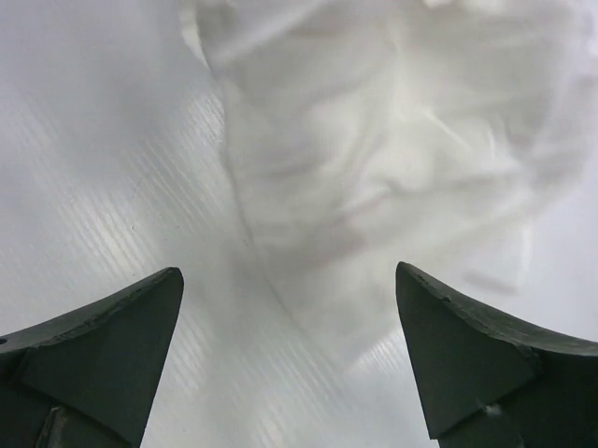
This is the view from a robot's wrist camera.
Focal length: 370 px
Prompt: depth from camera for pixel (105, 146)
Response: Approx. 191 mm

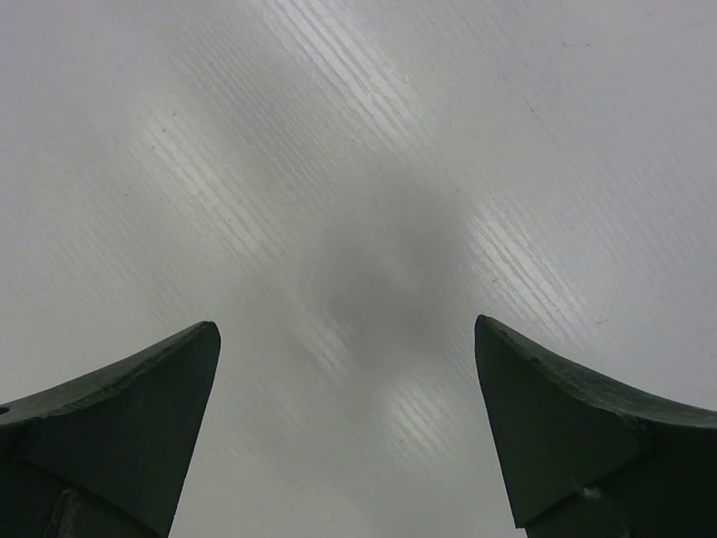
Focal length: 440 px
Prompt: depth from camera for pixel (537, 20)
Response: Approx. 172 mm

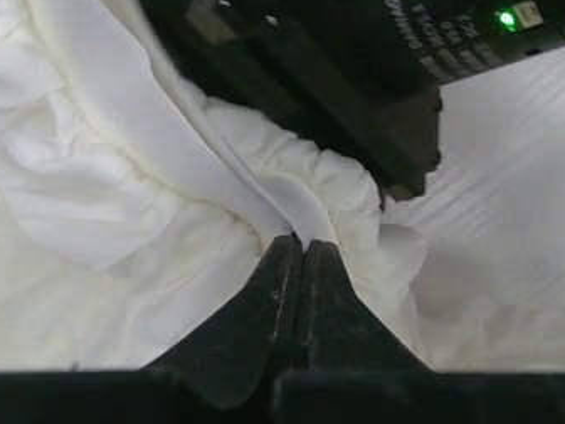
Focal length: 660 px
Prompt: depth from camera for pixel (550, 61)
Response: Approx. 280 mm

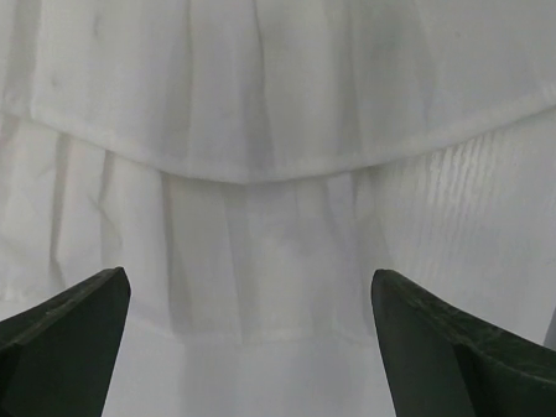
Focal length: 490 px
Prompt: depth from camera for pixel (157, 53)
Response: Approx. 175 mm

